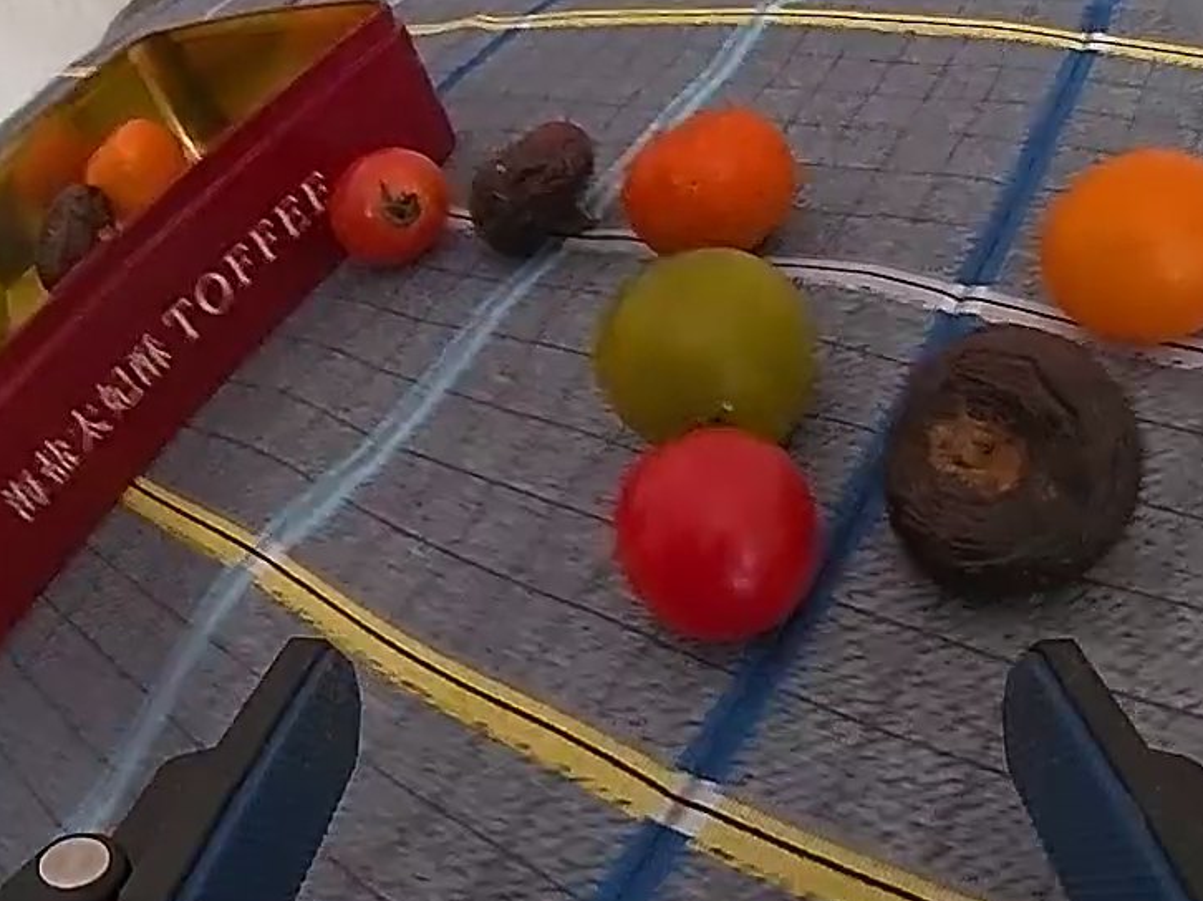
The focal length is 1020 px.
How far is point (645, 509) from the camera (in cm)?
14.5
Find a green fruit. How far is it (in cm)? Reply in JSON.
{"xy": [706, 337], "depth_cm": 16.3}
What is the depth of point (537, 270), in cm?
24.1
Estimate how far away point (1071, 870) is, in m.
0.09
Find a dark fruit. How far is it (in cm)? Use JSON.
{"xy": [1011, 448], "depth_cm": 13.7}
